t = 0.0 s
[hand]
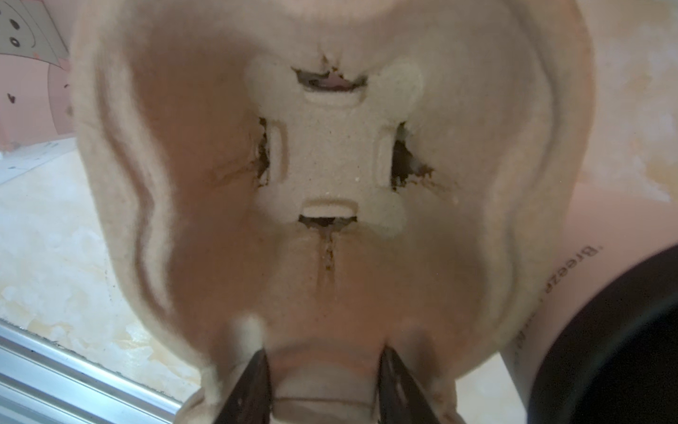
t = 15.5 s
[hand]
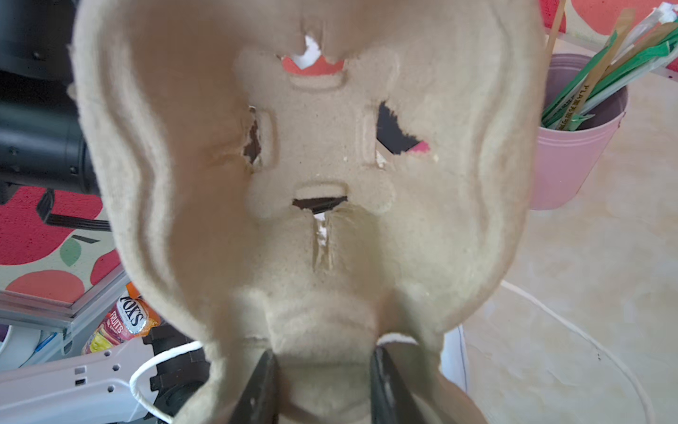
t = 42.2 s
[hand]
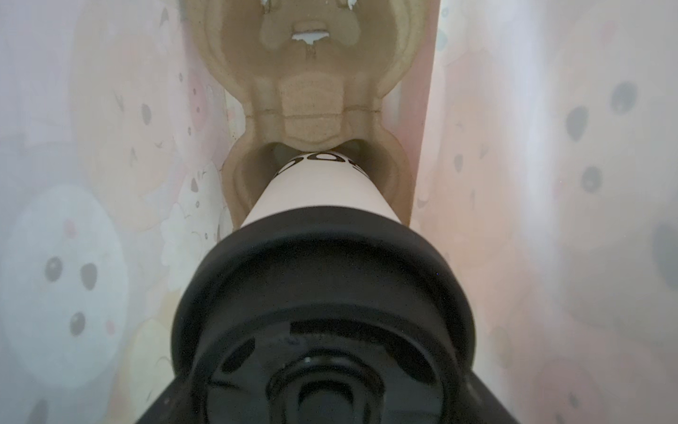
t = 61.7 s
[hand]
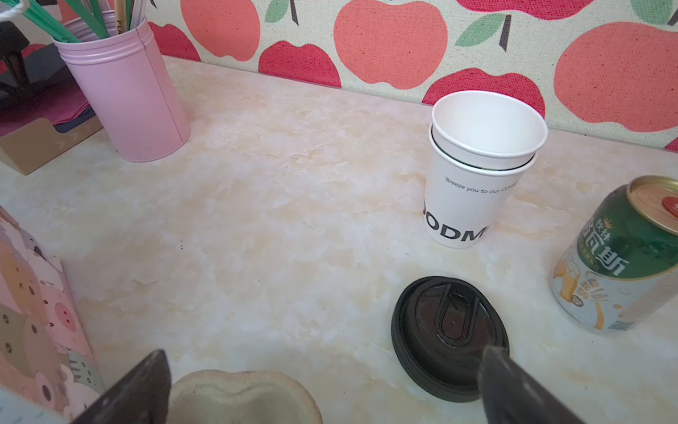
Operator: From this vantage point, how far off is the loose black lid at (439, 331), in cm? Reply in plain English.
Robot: From the viewpoint of this photo, the loose black lid at (439, 331) is 25.7 centimetres away.
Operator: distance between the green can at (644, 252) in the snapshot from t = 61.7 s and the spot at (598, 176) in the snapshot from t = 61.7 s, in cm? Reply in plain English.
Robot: Between the green can at (644, 252) in the snapshot from t = 61.7 s and the spot at (598, 176) in the snapshot from t = 61.7 s, the distance is 22.6 centimetres.
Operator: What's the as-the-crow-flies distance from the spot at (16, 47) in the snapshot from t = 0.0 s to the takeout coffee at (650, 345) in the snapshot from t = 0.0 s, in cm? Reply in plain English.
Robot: A straight line from the spot at (16, 47) in the snapshot from t = 0.0 s to the takeout coffee at (650, 345) in the snapshot from t = 0.0 s would be 23.1 centimetres long.
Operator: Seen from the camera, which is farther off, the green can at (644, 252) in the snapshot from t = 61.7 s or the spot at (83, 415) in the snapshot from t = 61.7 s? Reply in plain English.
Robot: Depth comparison of the green can at (644, 252) in the snapshot from t = 61.7 s and the spot at (83, 415) in the snapshot from t = 61.7 s: the farther is the green can at (644, 252) in the snapshot from t = 61.7 s.
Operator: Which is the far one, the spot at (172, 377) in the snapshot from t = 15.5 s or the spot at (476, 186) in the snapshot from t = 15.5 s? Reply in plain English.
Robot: From the camera's viewpoint, the farther of the spot at (172, 377) in the snapshot from t = 15.5 s and the spot at (476, 186) in the snapshot from t = 15.5 s is the spot at (172, 377) in the snapshot from t = 15.5 s.
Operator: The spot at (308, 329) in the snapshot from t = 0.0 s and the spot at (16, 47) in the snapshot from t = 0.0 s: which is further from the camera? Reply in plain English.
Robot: From the camera's viewpoint, the farther of the spot at (308, 329) in the snapshot from t = 0.0 s and the spot at (16, 47) in the snapshot from t = 0.0 s is the spot at (16, 47) in the snapshot from t = 0.0 s.
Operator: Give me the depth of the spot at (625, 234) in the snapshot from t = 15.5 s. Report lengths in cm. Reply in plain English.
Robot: The scene depth at the spot at (625, 234) in the snapshot from t = 15.5 s is 40.2 centimetres.
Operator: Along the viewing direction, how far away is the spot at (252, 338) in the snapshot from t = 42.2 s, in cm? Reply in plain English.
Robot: Along the camera's viewing axis, the spot at (252, 338) in the snapshot from t = 42.2 s is 6.9 centimetres out.
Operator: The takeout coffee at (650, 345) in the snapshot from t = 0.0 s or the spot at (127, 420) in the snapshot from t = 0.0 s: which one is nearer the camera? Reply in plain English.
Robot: Comparing the takeout coffee at (650, 345) in the snapshot from t = 0.0 s with the spot at (127, 420) in the snapshot from t = 0.0 s, the nearer to the camera is the takeout coffee at (650, 345) in the snapshot from t = 0.0 s.
